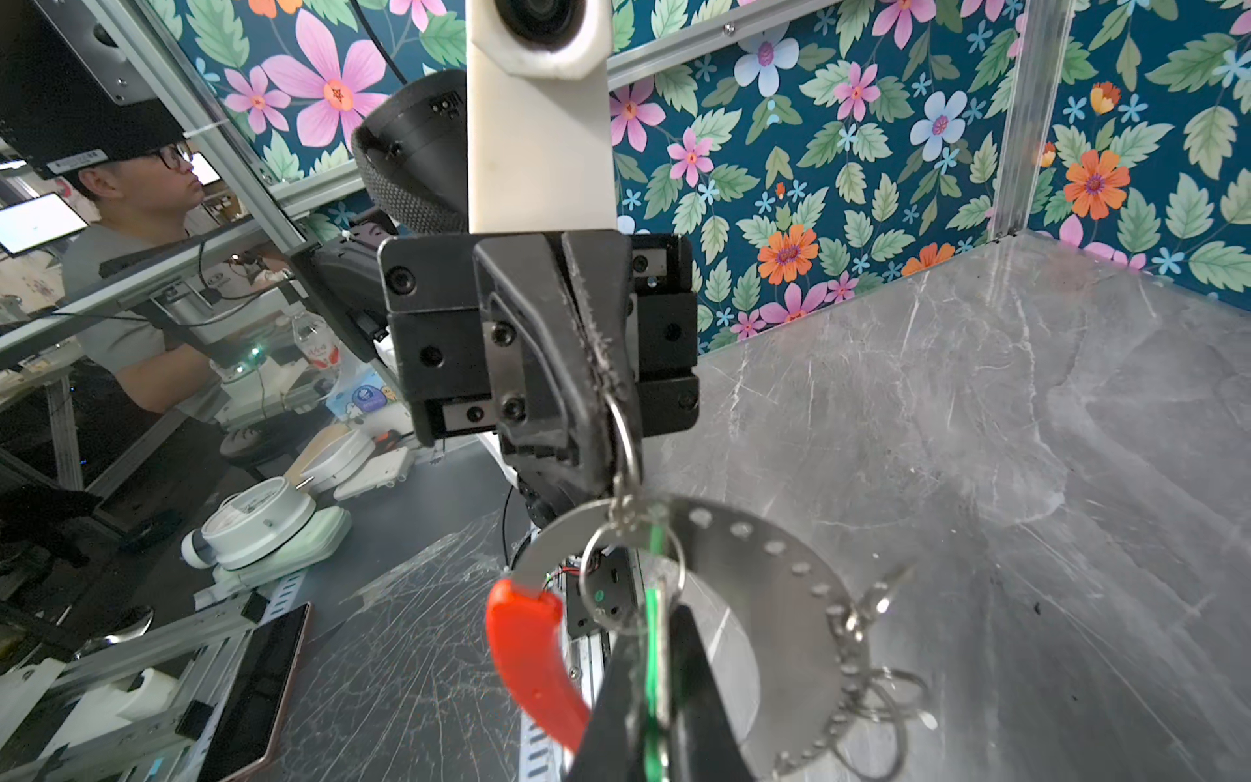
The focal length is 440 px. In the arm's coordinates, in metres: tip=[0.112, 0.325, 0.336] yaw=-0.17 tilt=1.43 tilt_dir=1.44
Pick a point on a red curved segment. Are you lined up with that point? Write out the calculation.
Red curved segment: pixel (523, 617)
Spot straight below the gripper: below the picture
Error right in the picture: about -0.022 m
Error up in the picture: about -0.003 m
Picture right, in the arm's axes = (cos(yaw), sin(yaw)) = (cos(-0.17), sin(-0.17)) = (0.986, -0.169)
Picture up, in the arm's axes = (-sin(yaw), cos(yaw)) = (0.169, 0.986)
Move = error right * picture right + error up * picture up = -0.022 * (0.986, -0.169) + (-0.003) * (0.169, 0.986) = (-0.022, 0.001) m
New position = tip + move = (0.112, 0.325) + (-0.022, 0.001) = (0.090, 0.326) m
Length of the move = sqrt((-0.022)^2 + 0.001^2) = 0.022 m
Lined up (within 0.02 m)? 0.022 >= 0.02, so no
